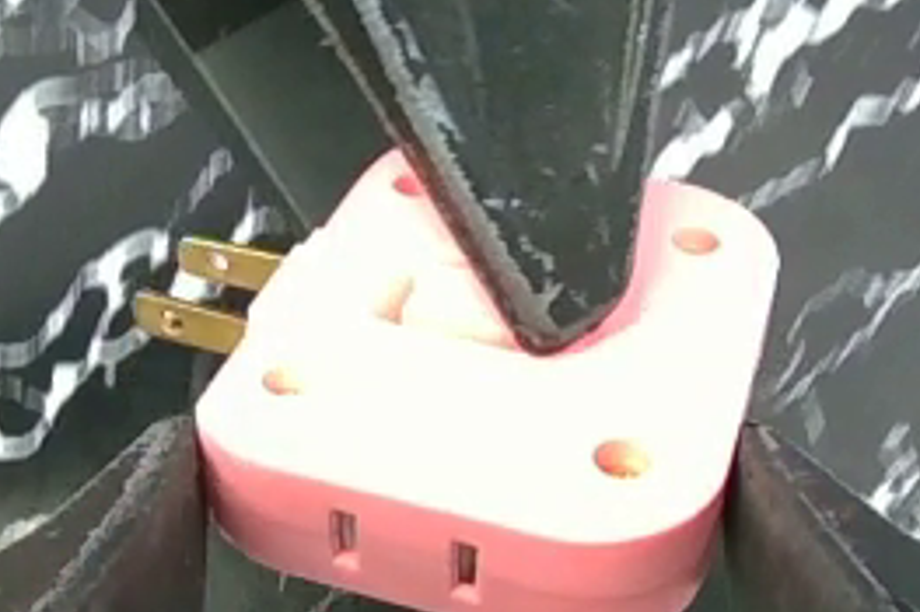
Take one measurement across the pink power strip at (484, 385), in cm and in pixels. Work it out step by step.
Physical span ≈ 5.3 cm
Opposite edges: (246, 332), (734, 442)
Apparent span = √((734 − 246)² + (442 − 332)²) = 500 px
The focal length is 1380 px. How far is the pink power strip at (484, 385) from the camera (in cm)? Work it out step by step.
Depth = focal length × physical span / apparent span = 1380 × 5.3 / 500 = 14.6 cm
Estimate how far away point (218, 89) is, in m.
0.209
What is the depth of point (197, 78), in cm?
21.1
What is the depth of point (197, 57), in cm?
20.9
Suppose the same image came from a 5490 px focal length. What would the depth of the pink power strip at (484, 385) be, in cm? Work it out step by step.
Depth = focal length × physical span / apparent span = 5490 × 5.3 / 500 = 58.2 cm
